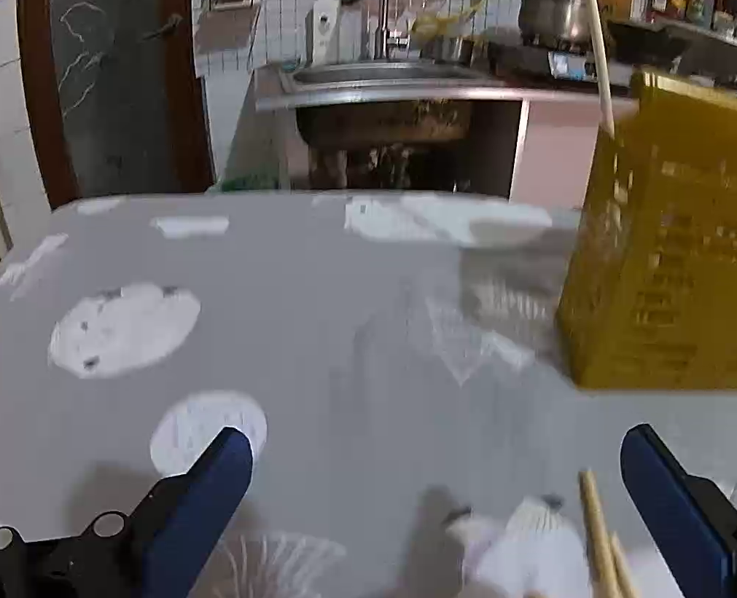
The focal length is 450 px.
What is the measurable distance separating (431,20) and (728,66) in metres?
1.479

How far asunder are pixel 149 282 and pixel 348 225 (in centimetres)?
16.6

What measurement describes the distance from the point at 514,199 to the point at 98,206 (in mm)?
999

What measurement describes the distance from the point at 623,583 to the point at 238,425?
0.192 metres

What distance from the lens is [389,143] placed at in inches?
40.84

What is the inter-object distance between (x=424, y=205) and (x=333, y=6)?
113.1cm

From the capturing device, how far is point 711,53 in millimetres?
1442

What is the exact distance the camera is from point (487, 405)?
21.9cm

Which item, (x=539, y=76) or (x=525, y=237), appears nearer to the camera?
(x=525, y=237)

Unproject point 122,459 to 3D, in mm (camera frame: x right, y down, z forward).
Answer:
(-128, 79, 194)

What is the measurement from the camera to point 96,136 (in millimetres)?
1275

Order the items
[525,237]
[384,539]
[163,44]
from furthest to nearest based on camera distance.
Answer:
[163,44], [525,237], [384,539]

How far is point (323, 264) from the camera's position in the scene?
12.74 inches

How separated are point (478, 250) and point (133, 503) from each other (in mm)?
286

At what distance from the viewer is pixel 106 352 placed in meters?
0.256

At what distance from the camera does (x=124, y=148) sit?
4.379ft

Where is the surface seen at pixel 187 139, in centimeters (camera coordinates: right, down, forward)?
(-62.4, -53.1, 137.1)

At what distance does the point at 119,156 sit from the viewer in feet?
4.415

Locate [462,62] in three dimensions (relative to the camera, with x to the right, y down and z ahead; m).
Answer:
(0.276, -0.756, 1.269)

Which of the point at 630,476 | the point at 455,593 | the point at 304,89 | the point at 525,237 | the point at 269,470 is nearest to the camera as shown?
the point at 630,476

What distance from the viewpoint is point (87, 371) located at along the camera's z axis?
0.796 ft

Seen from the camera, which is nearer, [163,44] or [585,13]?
[585,13]
